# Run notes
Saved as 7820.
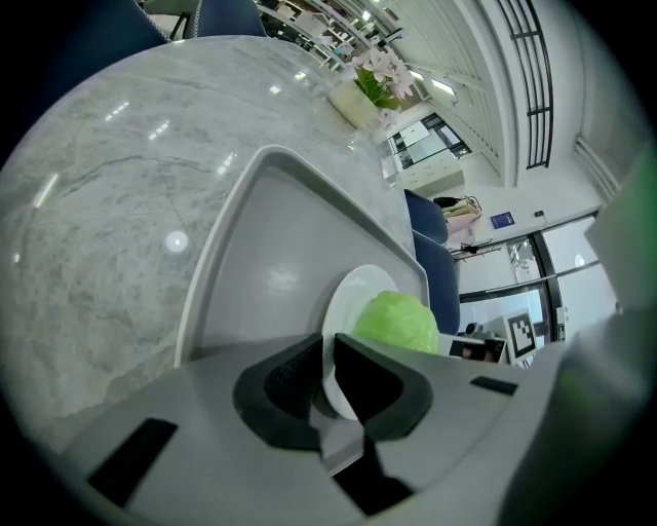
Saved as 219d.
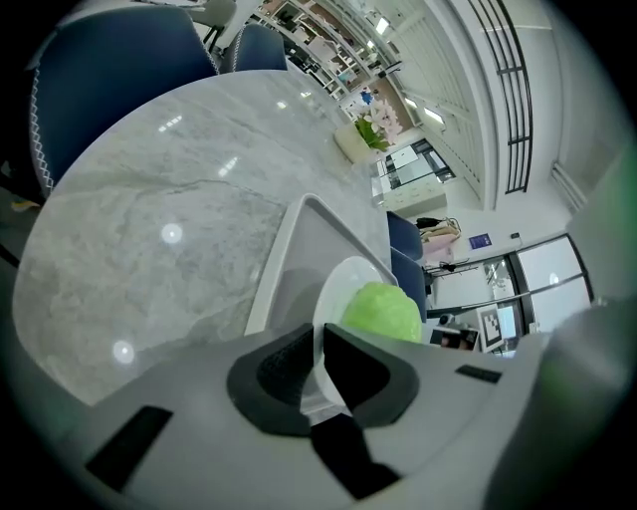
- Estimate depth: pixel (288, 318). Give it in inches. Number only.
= 6.0
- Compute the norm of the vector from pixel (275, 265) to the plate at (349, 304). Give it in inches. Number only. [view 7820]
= 2.7
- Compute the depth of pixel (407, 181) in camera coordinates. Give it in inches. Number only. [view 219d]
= 167.6
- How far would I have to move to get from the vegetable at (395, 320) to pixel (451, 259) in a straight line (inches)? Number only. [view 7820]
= 17.7
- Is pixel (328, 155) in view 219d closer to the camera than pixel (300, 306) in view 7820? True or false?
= false
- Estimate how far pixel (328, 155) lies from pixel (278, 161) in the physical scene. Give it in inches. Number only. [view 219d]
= 7.7
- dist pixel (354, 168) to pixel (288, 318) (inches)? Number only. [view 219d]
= 19.8
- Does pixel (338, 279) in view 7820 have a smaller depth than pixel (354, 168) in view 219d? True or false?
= true
